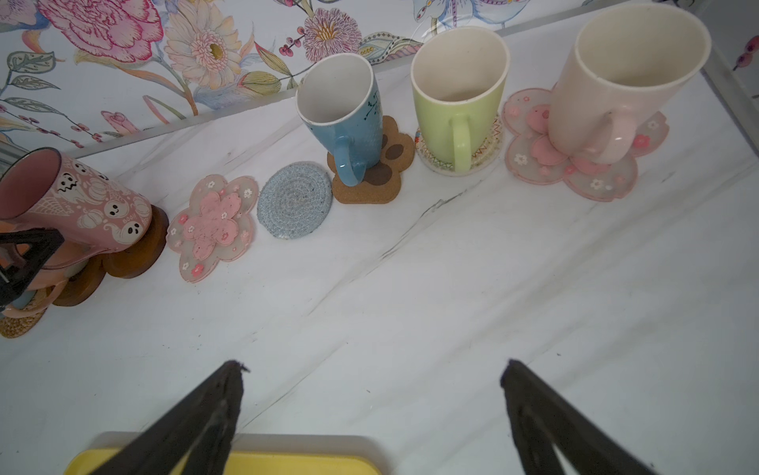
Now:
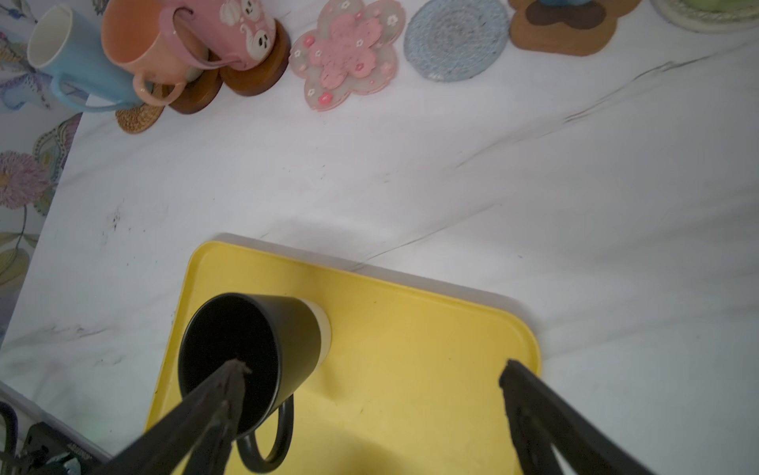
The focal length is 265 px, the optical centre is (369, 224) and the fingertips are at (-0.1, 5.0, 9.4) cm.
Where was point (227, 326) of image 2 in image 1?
out of view
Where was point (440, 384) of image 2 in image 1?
out of view
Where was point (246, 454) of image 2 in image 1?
out of view
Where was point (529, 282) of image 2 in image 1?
[378, 415]
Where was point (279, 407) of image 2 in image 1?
out of view
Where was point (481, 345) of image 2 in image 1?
out of view
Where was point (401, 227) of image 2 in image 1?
[270, 384]
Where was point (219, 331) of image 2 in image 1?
out of view
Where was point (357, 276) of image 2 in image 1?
[231, 454]
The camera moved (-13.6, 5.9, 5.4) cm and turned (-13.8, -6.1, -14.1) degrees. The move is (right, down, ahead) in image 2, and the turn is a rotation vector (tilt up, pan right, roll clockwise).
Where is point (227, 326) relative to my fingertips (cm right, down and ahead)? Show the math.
Match in image 1: out of view, so can't triangulate
Depth ≈ 22.1 cm
Right of the camera ≈ -11.8 cm
Down from the camera ≈ 7.9 cm
From the fingertips = (right, down, depth) − fingertips = (-11.8, 7.9, 22.1) − (-0.1, 5.0, 9.4) = (-11.7, 2.9, 12.7) cm
Between the fingers? no
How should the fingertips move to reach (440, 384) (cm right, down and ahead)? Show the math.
Match in image 1: out of view, so can't triangulate
Depth ≈ 23.4 cm
Right of the camera ≈ 6.3 cm
Down from the camera ≈ 13.2 cm
From the fingertips = (right, down, depth) − fingertips = (6.3, 13.2, 23.4) − (-0.1, 5.0, 9.4) = (6.4, 8.2, 14.0) cm
Between the fingers? no
